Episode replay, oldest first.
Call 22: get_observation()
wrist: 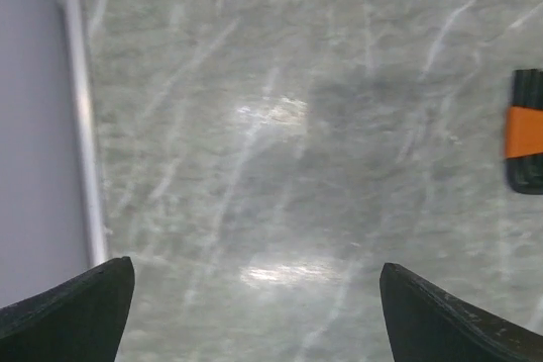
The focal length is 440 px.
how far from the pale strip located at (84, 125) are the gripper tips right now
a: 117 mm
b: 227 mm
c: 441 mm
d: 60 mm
b
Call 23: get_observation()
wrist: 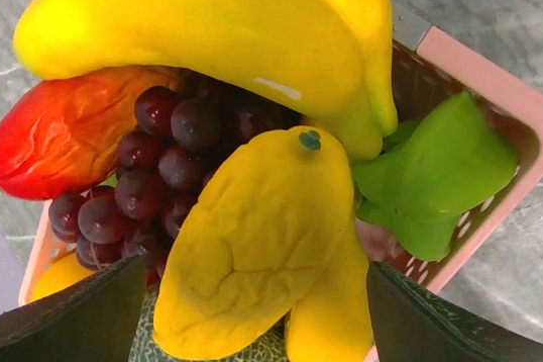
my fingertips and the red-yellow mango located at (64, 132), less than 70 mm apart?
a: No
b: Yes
a
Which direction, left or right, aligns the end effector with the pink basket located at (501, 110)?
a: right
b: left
a
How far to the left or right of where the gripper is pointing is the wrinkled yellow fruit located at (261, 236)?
Right by 2 mm
